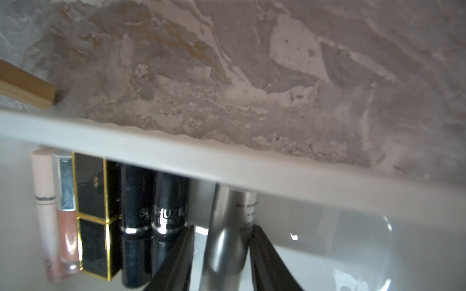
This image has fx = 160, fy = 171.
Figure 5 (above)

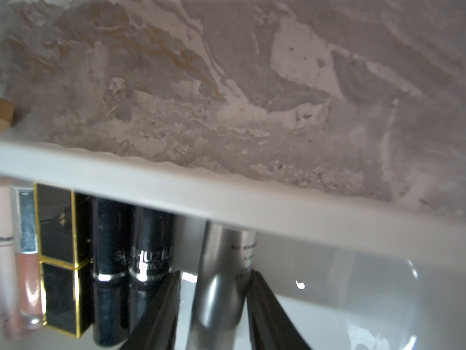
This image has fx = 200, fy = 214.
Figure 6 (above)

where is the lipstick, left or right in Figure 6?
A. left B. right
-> A.
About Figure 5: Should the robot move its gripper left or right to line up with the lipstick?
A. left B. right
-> A.
